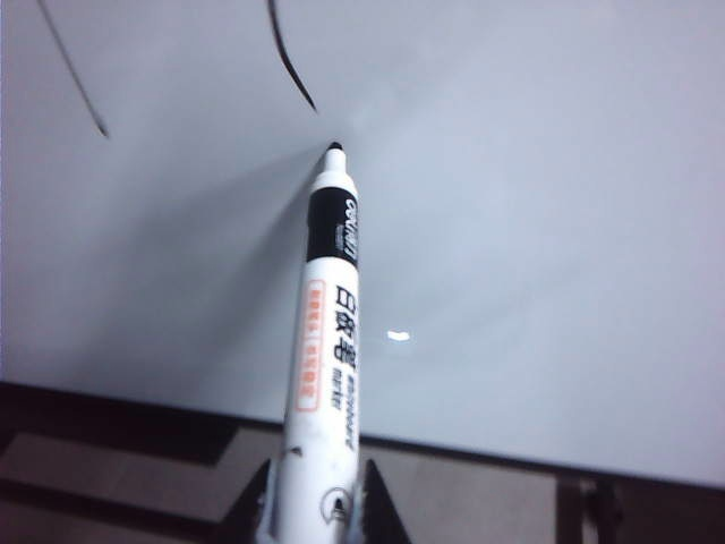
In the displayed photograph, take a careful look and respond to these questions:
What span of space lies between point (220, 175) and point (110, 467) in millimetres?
1235

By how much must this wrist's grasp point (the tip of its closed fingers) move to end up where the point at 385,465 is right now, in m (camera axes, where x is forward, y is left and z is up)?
(0.951, -0.043, -0.358)

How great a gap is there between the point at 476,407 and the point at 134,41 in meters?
0.230

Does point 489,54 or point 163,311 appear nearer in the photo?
point 489,54

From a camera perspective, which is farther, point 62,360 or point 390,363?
point 62,360

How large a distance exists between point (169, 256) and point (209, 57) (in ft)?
0.363

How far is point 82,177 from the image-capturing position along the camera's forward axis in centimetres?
21.6

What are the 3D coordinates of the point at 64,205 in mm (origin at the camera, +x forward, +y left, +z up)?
(233, 137, 29)

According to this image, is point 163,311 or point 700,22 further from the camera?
point 163,311

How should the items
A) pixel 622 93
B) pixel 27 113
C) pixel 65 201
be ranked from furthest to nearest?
pixel 65 201 > pixel 27 113 > pixel 622 93

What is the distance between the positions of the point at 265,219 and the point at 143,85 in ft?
0.209

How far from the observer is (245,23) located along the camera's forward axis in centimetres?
15.0

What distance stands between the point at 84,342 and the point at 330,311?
0.917 feet

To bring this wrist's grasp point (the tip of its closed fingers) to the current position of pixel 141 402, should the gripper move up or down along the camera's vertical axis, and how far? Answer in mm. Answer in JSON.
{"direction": "down", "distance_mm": 62}

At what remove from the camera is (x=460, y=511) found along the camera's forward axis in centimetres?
95.9

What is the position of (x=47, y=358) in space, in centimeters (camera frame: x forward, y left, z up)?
(36.9, 23.0, -6.3)

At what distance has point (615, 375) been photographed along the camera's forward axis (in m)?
0.232

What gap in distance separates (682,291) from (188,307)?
0.226 meters

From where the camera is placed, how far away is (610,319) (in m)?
0.206

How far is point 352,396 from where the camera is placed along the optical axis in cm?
10.9

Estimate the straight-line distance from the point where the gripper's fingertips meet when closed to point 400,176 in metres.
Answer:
0.109

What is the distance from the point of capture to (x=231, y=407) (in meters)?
0.357

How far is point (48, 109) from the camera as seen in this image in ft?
0.631

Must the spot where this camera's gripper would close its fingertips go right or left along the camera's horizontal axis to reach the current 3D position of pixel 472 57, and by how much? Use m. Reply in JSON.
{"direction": "right", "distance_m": 0.037}

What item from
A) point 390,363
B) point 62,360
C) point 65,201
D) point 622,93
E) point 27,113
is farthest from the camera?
point 62,360

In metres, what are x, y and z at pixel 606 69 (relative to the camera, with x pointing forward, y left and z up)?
(0.136, -0.063, 0.053)

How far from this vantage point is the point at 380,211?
191mm
